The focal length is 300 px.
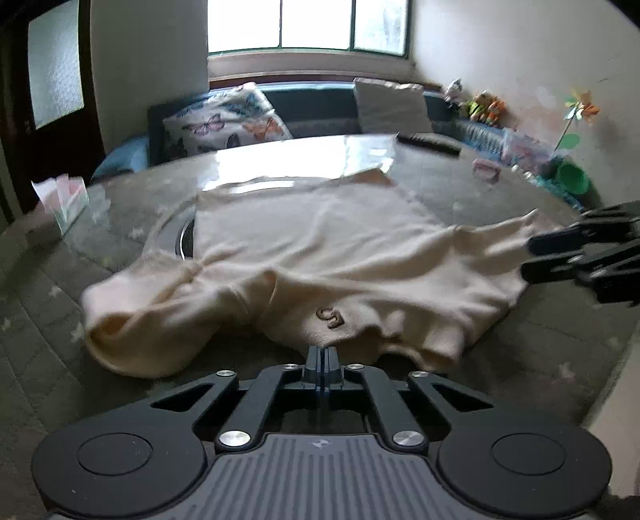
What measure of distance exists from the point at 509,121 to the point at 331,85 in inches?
55.31

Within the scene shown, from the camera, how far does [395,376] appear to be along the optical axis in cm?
19.3

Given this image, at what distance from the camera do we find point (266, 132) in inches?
57.49

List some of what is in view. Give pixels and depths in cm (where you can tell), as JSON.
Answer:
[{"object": "round glass turntable", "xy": [175, 236]}, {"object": "cream long-sleeved shirt", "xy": [320, 248], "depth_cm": 30.5}]

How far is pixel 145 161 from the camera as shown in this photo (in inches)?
46.90

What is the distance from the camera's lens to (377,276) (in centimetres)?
26.1

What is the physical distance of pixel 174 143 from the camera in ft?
4.373

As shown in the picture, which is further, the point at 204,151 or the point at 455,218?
the point at 204,151

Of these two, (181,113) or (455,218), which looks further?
(181,113)

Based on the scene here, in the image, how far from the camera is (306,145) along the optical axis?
0.593m

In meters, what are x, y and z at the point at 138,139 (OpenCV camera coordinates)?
(-1.017, -0.783, 1.278)

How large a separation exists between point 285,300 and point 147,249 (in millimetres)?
208

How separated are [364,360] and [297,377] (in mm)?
89

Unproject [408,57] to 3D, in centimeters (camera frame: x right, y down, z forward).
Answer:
(91.2, -239.6, 242.5)

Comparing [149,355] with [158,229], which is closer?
[149,355]

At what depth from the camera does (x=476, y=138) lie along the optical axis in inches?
76.05

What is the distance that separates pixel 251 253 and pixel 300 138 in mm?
1767

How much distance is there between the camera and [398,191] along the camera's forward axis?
41.2 cm
